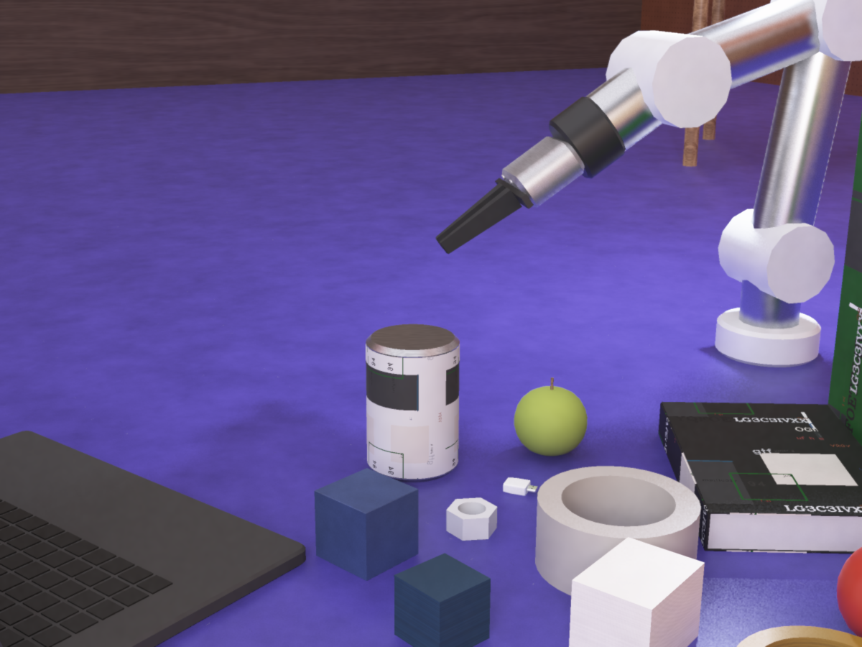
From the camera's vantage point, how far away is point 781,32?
1062 mm

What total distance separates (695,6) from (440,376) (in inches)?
61.73

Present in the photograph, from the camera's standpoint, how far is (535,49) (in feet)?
13.974

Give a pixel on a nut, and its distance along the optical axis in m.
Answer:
(471, 519), 0.812 m

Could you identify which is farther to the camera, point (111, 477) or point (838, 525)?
point (111, 477)

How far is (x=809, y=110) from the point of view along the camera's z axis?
111.6 centimetres

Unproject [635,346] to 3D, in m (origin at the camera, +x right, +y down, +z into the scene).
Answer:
(0.218, 0.025, 1.228)

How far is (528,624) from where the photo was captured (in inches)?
28.11

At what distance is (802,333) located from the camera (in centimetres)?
116.2

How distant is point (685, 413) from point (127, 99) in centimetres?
272.8

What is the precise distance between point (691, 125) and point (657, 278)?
48.8 cm

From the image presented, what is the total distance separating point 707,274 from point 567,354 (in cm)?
38.8

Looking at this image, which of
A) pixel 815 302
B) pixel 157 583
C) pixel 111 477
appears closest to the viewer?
pixel 157 583

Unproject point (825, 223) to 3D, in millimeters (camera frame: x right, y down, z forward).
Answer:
(621, -158, 1812)

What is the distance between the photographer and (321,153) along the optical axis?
96.08 inches

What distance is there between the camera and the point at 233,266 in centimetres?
154.2

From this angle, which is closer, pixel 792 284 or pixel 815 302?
pixel 792 284

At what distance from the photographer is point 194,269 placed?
152.3cm

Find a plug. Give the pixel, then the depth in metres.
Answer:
(518, 487), 0.884 metres
